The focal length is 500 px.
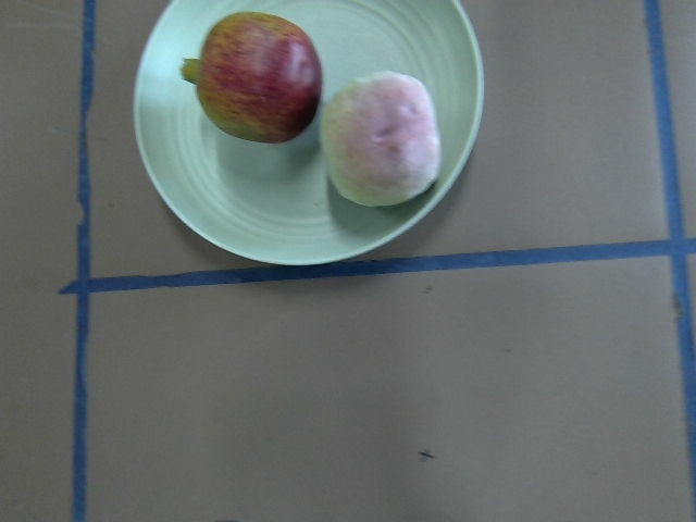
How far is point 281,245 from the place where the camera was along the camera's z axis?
0.334 m

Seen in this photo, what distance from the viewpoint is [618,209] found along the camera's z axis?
13.02 inches

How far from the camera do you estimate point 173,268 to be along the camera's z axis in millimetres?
358

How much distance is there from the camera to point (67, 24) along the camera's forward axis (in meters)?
0.385

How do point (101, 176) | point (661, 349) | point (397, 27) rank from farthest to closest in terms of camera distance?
point (101, 176), point (397, 27), point (661, 349)

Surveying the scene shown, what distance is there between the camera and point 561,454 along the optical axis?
1.051ft

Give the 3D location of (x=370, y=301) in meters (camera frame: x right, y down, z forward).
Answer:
(0.014, 0.029, 0.342)

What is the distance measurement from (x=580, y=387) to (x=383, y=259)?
0.496 feet

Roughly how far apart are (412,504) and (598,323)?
0.552 ft

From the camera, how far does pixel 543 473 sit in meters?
0.320

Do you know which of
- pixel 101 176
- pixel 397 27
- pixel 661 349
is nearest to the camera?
pixel 661 349

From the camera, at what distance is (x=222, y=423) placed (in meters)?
0.344

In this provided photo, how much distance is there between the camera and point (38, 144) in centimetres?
37.8

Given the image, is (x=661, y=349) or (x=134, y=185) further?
(x=134, y=185)

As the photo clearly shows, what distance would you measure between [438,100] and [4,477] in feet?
1.323

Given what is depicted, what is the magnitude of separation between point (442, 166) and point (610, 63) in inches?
5.53

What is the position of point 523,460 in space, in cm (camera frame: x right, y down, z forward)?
(11.2, 12.9, 32.2)

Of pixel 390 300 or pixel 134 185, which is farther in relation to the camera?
pixel 134 185

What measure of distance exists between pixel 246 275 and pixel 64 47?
0.229 m

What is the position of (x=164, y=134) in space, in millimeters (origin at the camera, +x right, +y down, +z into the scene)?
(-128, -87, 348)

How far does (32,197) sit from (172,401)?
0.186 m

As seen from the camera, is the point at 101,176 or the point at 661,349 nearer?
the point at 661,349

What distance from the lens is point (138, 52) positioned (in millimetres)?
377
